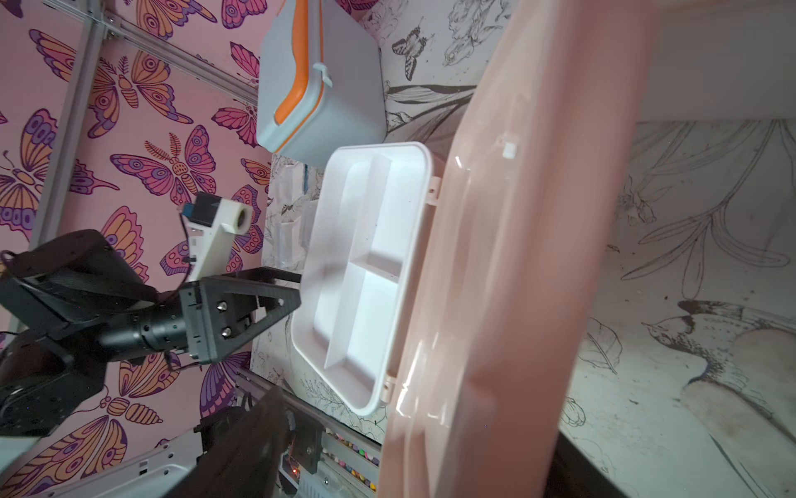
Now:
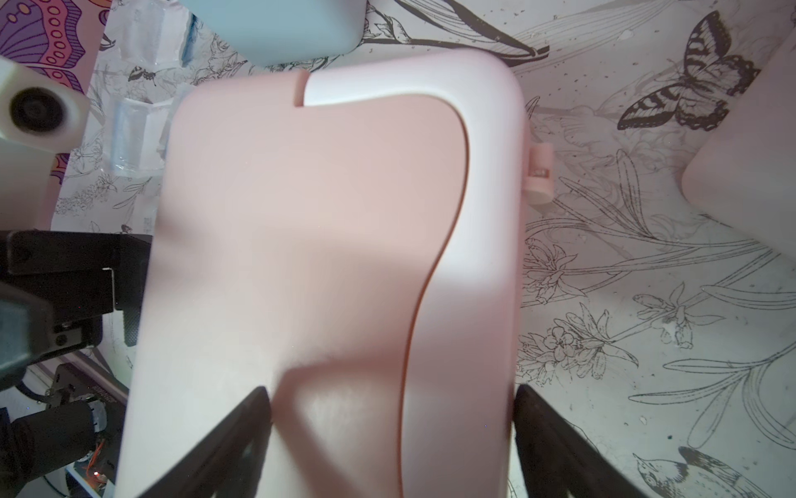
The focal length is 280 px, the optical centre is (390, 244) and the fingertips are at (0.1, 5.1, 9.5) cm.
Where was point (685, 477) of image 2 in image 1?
[693, 326]
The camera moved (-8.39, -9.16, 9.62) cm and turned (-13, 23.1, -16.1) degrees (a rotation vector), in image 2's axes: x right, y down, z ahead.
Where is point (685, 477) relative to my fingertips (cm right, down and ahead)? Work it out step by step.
Match in image 1: (693, 326)
Lens distortion: small
Without the rotation = (693, 326) rotated by (13, -23.1, 16.1) degrees = (493, 293)
Parallax in x = 493 - 685 = -192 px
Pixels from centre = 493 - 390 = 103 px
Depth = (focal length * move right - pixels from centre * move ahead) / parallax = (280 * (-8.39) - 103 * 9.62) / (-192) = (-2349.2 - 990.86) / (-192) = -3340.06 / (-192) = 17.4 cm
Right of the camera ≈ 18.4 cm
Down from the camera ≈ 13.5 cm
Offset = (right, down, depth) - fingertips = (18.4, 13.5, 17.4) - (0.1, 5.1, 9.5) = (18.3, 8.4, 7.9) cm
Between the fingers? no
